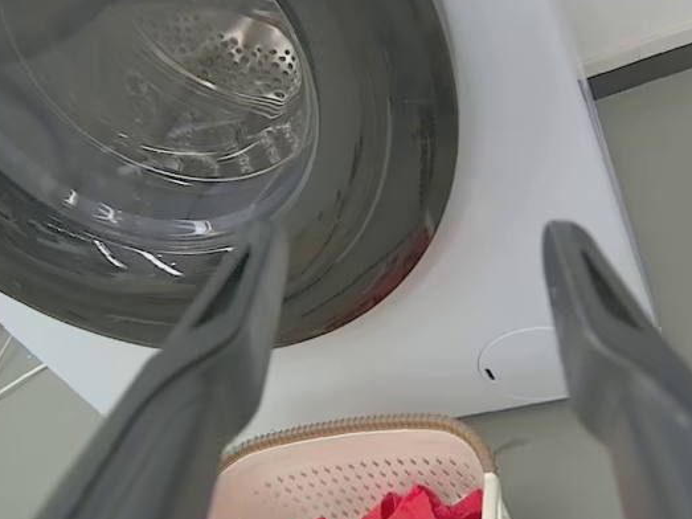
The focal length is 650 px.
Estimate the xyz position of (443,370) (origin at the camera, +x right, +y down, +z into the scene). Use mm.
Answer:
(96, 108, 649)

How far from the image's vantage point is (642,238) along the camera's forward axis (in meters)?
0.80

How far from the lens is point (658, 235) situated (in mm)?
787

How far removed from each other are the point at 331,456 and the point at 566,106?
39.0 cm

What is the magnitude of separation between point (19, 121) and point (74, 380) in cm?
31.4

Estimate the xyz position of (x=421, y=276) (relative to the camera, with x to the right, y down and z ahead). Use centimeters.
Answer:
(6.4, 1.4, 56.5)

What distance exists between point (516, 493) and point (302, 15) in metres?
0.49

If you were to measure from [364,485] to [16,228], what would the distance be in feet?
1.29

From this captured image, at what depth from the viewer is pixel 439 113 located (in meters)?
0.40

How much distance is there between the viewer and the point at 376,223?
47.4 centimetres

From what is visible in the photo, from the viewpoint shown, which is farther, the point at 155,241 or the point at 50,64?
the point at 155,241

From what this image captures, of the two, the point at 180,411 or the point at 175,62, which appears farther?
the point at 175,62

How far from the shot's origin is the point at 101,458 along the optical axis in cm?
7.5

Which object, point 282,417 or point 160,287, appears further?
point 282,417

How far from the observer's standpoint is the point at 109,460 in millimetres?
75

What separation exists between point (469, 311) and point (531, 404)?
0.18m

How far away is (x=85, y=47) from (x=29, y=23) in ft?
0.14

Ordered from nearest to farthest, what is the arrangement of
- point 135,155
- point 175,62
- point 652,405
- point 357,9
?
point 652,405 < point 357,9 < point 175,62 < point 135,155

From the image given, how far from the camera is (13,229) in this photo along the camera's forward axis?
58.4cm

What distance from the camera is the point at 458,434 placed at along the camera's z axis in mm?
544

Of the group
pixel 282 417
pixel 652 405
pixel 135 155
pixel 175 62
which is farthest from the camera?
pixel 282 417

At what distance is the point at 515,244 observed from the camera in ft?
1.73

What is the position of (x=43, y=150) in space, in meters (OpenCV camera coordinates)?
(-0.263, -0.096, 0.583)
